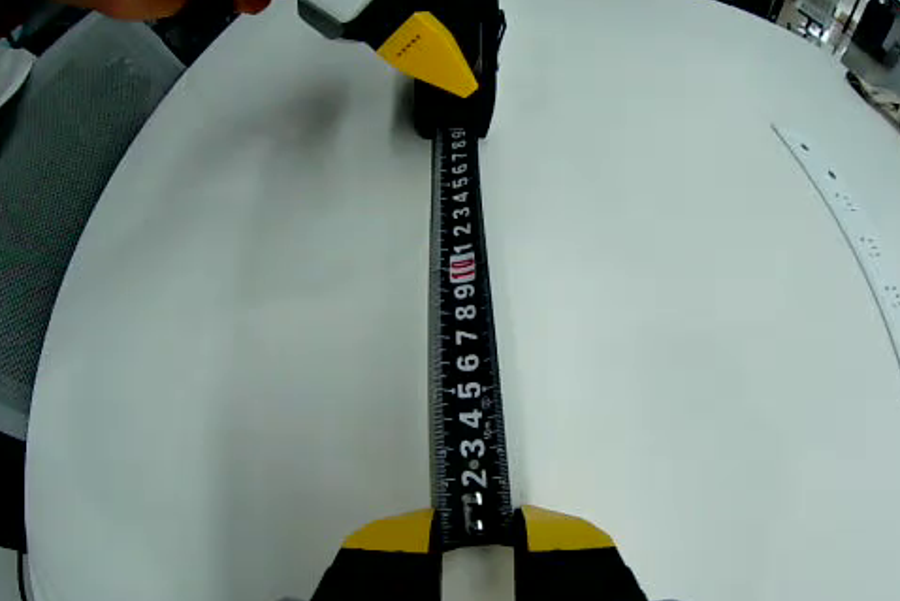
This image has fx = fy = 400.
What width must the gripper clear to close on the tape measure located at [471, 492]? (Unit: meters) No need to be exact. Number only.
0.02
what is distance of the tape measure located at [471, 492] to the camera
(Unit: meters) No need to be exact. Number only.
0.11
